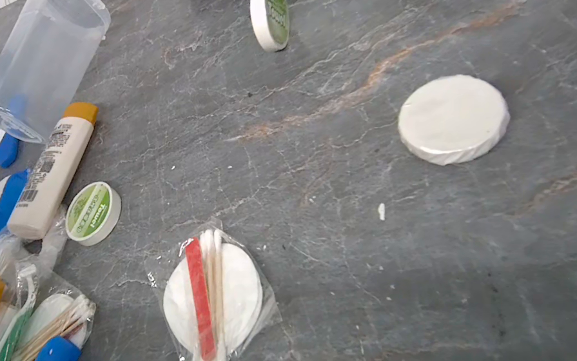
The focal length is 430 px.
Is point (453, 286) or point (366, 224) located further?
point (366, 224)

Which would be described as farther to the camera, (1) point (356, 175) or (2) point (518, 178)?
(1) point (356, 175)

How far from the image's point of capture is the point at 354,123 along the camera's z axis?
270 mm

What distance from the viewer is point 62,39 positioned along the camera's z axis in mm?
374

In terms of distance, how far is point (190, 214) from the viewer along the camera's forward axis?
27.5cm

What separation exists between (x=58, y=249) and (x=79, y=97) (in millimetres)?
169

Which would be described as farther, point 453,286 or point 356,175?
point 356,175

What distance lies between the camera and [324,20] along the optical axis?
1.059 feet

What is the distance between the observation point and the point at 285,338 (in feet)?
0.715

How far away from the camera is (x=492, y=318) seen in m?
0.200

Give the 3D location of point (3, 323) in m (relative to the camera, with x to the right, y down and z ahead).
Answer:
(-0.189, 0.090, 0.253)

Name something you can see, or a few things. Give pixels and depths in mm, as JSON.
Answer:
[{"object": "cotton-pad packet", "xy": [212, 303], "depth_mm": 231}, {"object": "round tin", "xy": [94, 204], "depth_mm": 294}, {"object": "white disc", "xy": [452, 118], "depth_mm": 239}, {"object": "upright tin", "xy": [269, 13], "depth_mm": 302}]

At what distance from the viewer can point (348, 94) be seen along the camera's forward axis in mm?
282

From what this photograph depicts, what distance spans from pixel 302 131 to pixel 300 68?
52 millimetres

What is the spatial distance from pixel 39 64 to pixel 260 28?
8.35 inches

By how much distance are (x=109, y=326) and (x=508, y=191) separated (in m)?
0.221

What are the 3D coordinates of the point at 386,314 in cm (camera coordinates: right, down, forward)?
(4.0, 5.5, 21.1)

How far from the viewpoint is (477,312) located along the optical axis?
202 millimetres
